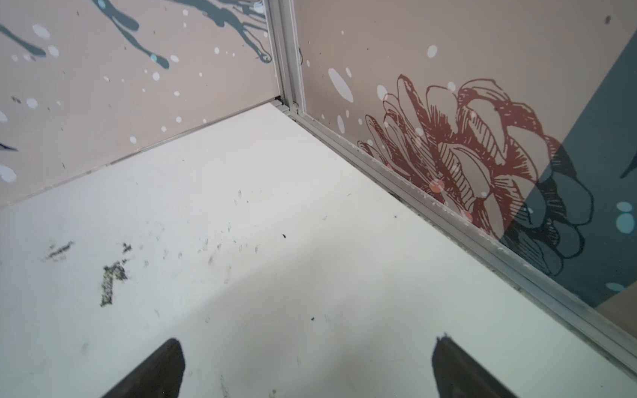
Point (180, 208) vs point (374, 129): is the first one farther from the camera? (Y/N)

N.

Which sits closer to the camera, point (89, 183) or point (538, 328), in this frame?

Point (538, 328).

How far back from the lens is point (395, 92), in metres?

About 0.319m.

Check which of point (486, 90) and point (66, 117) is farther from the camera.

Point (66, 117).

